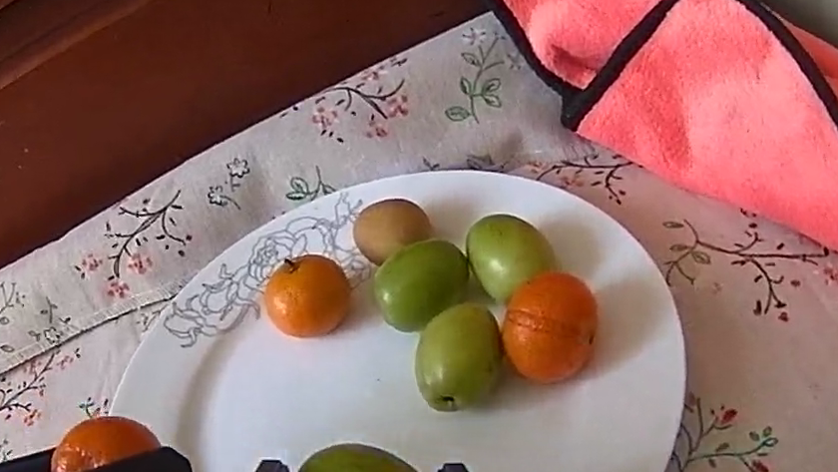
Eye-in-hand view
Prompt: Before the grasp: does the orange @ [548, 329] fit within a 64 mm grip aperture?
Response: yes

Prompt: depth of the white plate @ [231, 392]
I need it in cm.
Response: roughly 27.4 cm

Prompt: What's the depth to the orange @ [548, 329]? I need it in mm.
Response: roughly 210 mm

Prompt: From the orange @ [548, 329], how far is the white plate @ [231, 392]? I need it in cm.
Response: roughly 12.3 cm

